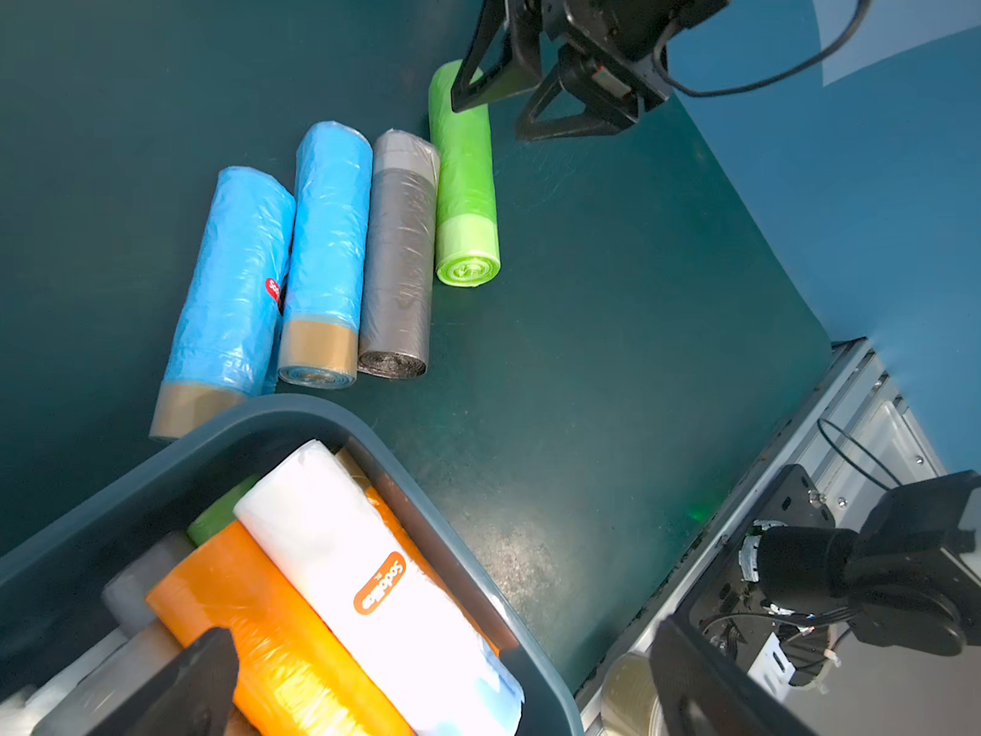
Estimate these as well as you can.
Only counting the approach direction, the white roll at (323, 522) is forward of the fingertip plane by 65 mm.
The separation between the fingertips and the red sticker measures 196 mm.
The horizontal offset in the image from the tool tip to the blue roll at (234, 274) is 110 mm to the left.
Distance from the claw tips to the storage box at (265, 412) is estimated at 121 mm.
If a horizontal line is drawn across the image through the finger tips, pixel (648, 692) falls below it.
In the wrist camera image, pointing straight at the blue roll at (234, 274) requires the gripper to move up.
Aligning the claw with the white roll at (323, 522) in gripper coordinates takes 46 mm to the left and 32 mm down.
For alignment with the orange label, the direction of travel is left.
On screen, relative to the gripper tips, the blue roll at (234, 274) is higher.
